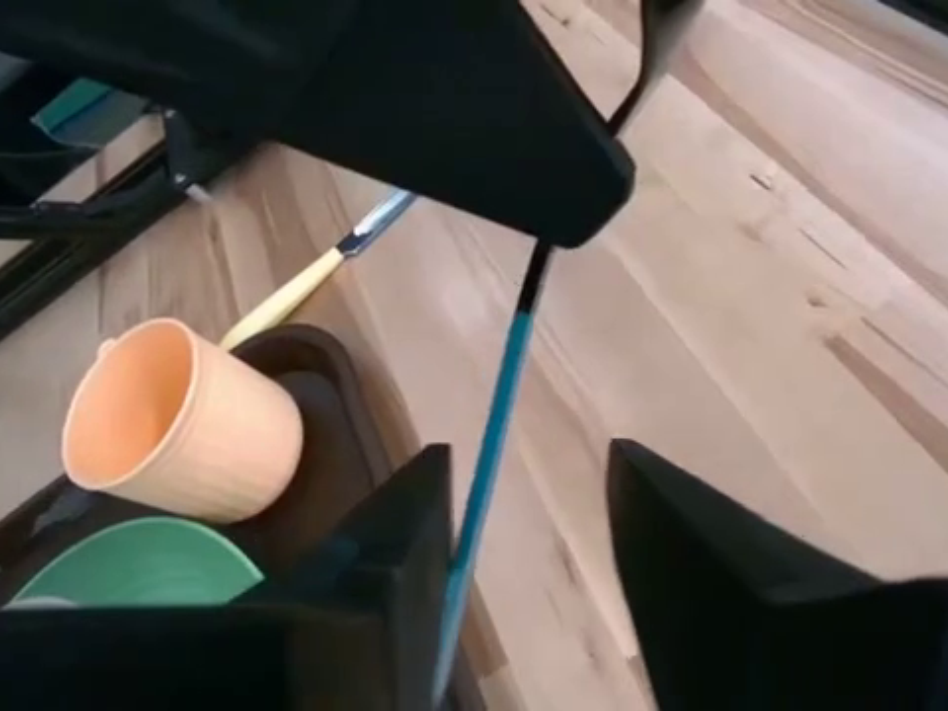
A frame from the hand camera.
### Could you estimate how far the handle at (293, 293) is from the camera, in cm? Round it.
around 41 cm

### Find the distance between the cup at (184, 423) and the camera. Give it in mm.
around 279 mm

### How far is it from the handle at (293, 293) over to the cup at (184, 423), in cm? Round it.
around 15 cm

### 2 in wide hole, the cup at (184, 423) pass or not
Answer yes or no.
no

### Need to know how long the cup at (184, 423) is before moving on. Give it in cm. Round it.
around 11 cm

